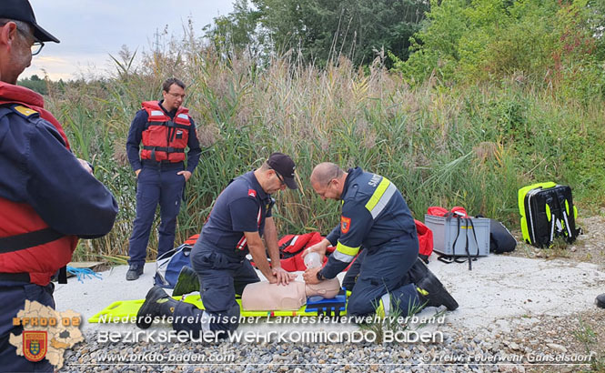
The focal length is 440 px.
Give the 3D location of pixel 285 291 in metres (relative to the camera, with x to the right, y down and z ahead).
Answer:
(-0.13, 0.79, 3.26)

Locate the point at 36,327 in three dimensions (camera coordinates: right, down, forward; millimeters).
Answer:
(-873, 465, 1434)

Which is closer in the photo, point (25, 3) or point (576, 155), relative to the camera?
point (25, 3)

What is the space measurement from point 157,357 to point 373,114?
394 centimetres

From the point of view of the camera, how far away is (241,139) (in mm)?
5098

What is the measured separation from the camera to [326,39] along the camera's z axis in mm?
18594

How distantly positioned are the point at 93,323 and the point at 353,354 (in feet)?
6.44

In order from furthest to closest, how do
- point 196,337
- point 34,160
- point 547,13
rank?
point 547,13 → point 196,337 → point 34,160

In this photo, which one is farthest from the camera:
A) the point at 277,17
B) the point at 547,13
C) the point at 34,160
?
the point at 277,17

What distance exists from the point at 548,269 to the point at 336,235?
2.20 metres

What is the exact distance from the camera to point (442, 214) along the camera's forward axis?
4.80 meters

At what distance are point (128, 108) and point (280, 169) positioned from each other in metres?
2.93

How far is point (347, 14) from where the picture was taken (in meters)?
20.6

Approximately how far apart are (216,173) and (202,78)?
1275 mm

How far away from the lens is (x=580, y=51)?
1101cm

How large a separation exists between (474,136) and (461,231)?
99.5 inches

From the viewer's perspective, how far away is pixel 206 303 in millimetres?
3127

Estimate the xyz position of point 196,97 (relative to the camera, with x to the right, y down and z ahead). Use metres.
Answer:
(-1.29, -1.08, 5.31)

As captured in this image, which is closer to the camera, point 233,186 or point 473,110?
point 233,186

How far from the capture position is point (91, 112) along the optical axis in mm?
5305

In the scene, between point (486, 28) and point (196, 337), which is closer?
point (196, 337)

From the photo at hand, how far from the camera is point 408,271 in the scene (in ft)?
11.4

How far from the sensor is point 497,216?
5.62 metres
